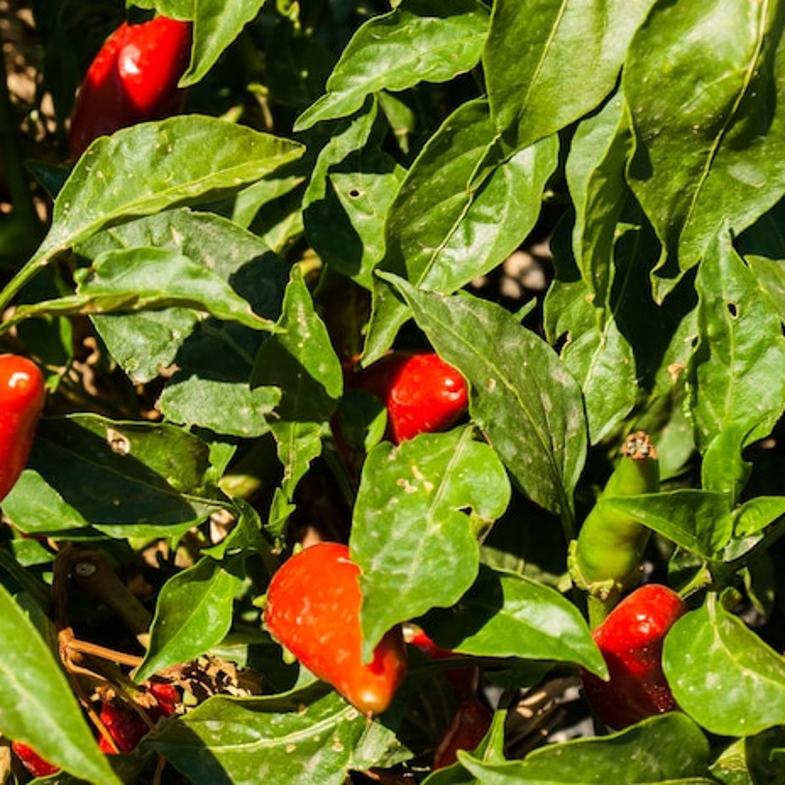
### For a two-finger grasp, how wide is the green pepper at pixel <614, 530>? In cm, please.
2.1 cm

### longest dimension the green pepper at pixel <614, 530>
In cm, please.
6.3 cm

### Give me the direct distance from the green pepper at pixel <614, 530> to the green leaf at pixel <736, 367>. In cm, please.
7.6 cm

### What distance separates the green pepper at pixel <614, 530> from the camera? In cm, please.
68.9 cm

